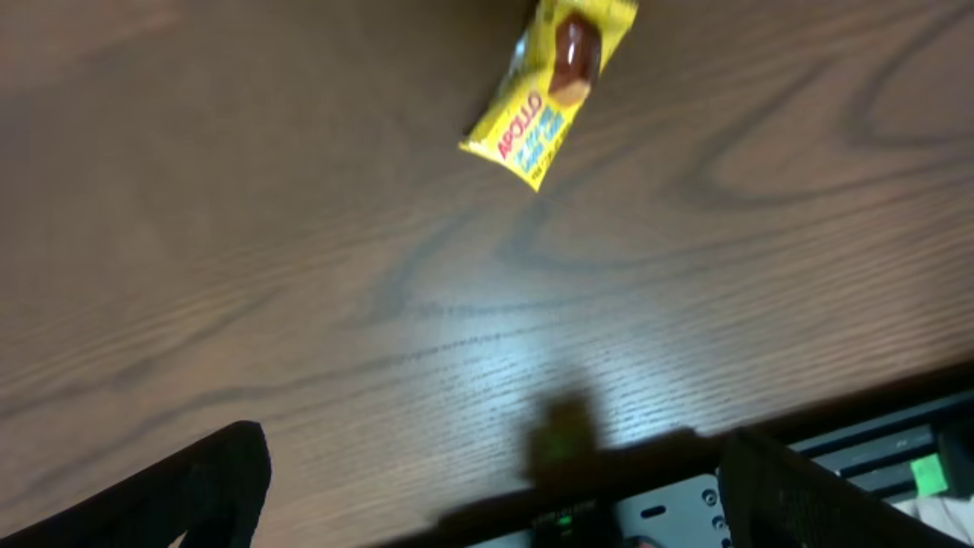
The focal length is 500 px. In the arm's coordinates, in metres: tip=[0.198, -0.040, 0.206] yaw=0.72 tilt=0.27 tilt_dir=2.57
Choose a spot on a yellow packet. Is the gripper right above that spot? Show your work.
Yellow packet: pixel (576, 31)
Where the gripper would land: (516, 262)
Error right in the image ≈ 0.029 m
Error up in the image ≈ 0.129 m
Image right, in the arm's axes = (cos(yaw), sin(yaw)) = (cos(0.72), sin(0.72)) = (0.752, 0.659)
Image up, in the arm's axes = (-sin(yaw), cos(yaw)) = (-0.659, 0.752)
Move = error right * image right + error up * image up = 0.029 * (0.752, 0.659) + 0.129 * (-0.659, 0.752) = (-0.063, 0.116) m
Goal = tip + move = (0.198, -0.040) + (-0.063, 0.116) = (0.135, 0.076) m
Distance to move = sqrt((-0.063)^2 + 0.116^2) = 0.132 m
Lined up (within 0.02 m)? 0.132 >= 0.02, so no
